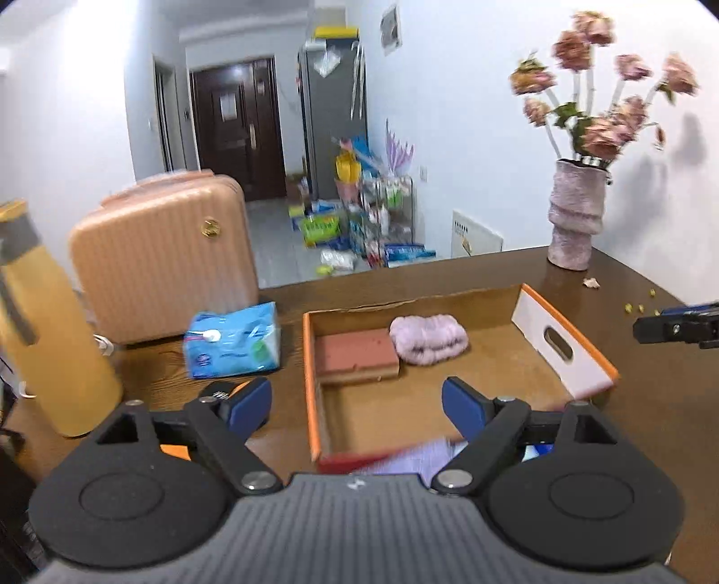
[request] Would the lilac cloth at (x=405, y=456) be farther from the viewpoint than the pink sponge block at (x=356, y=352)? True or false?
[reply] false
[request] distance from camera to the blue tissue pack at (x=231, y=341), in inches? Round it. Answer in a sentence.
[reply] In this image, the depth of the blue tissue pack at (x=231, y=341) is roughly 17 in.
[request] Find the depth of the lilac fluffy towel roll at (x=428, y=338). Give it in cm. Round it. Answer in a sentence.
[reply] In this image, the depth of the lilac fluffy towel roll at (x=428, y=338) is roughly 42 cm.
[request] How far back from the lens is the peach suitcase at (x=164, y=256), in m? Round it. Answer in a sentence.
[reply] The distance between the lens and the peach suitcase at (x=164, y=256) is 0.43 m.
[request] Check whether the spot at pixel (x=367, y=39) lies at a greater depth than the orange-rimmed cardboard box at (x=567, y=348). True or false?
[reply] true
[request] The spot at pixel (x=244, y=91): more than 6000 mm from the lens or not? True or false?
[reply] false
